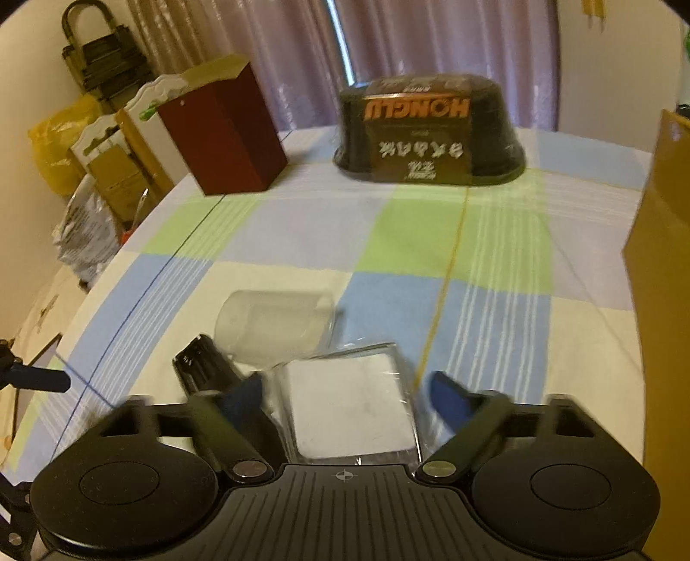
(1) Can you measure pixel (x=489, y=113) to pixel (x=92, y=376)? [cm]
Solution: Roughly 44.9 centimetres
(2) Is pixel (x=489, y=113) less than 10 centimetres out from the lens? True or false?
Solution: False
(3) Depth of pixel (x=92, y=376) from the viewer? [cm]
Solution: Roughly 24.1 centimetres
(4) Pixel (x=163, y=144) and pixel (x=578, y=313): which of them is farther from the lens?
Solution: Pixel (x=163, y=144)
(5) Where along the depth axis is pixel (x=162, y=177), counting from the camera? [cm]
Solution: Roughly 83.5 centimetres
